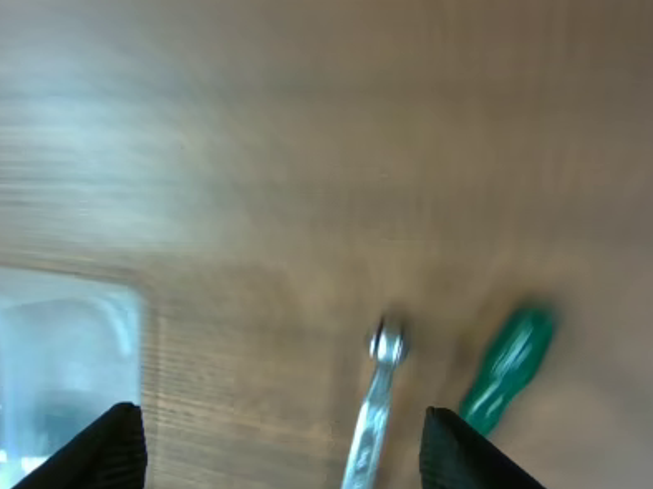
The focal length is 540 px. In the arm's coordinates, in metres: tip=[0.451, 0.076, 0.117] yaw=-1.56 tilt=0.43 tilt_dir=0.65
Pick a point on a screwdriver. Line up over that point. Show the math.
Screwdriver: pixel (516, 350)
Where the gripper would land: (368, 292)
Gap right in the image ≈ 0.057 m
Gap up in the image ≈ -0.017 m
Image right, in the arm's axes = (cos(yaw), sin(yaw)) = (cos(-1.56), sin(-1.56)) = (0.011, -1.000)
Image up, in the arm's axes = (-sin(yaw), cos(yaw)) = (1.000, 0.011)
Move = gap right × image right + gap up × image up = 0.057 × (0.011, -1.000) + (-0.017) × (1.000, 0.011) = (-0.016, -0.057) m
New position = tip + move = (0.451, 0.076) + (-0.016, -0.057) = (0.435, 0.019) m
Length of the move = √((-0.016)² + (-0.057)²) = 0.059 m
Lined up already (within 0.02 m)? 0.059 ≥ 0.02, so no
